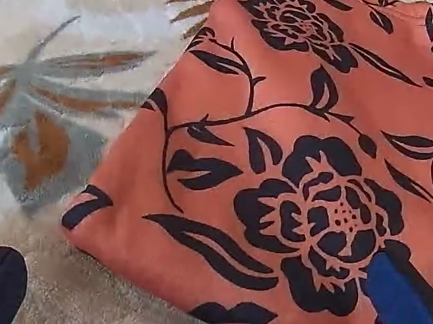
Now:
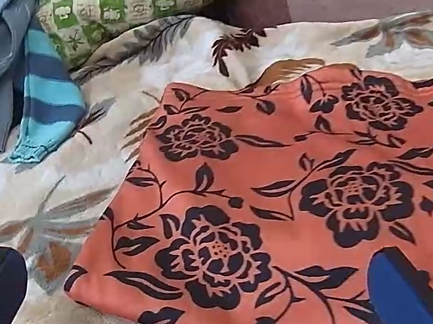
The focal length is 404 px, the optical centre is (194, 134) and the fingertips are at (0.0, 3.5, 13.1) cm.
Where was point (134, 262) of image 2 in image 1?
[198, 203]
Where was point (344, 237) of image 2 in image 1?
out of view
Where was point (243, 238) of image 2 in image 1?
[378, 209]
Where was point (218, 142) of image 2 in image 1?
[330, 43]
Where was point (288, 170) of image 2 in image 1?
[427, 124]
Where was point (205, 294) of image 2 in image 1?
[310, 285]
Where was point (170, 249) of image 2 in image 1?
[260, 193]
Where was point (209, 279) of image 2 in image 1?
[318, 260]
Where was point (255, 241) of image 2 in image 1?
[394, 221]
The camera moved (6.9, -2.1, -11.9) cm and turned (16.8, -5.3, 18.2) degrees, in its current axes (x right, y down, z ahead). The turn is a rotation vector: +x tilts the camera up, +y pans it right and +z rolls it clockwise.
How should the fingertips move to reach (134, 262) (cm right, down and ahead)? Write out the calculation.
Same point in image 1: (198, 203)
Lens distortion: small
With the camera's turn undone = (198, 203) rotated by (-16.8, 5.3, -18.2) degrees = (281, 323)
Disparity in x = 281 - 134 = 147 px
Pixels from centre = 281 - 194 = 87 px
Depth = (focal length * move right - pixels from centre * move ahead) / disparity = (404 * 6.9 - 87 * (-11.9)) / 147 = (2787.6 - (-1035.3)) / 147 = 3822.9 / 147 = 26.0 cm
Right of the camera: about -4.0 cm
Down from the camera: about 8.6 cm
From the fingertips = (right, down, depth) - fingertips = (-4.0, 8.6, 26.0) - (0.0, 3.5, 13.1) = (-4.0, 5.1, 12.9) cm
Between the fingers? no
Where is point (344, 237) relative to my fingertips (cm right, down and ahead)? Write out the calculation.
Same point in image 1: out of view, so can't triangulate
Depth: about 22.6 cm
Right of the camera: about 9.1 cm
Down from the camera: about 6.2 cm
From the fingertips = (right, down, depth) - fingertips = (9.1, 6.2, 22.6) - (0.0, 3.5, 13.1) = (9.1, 2.7, 9.5) cm
Between the fingers? no
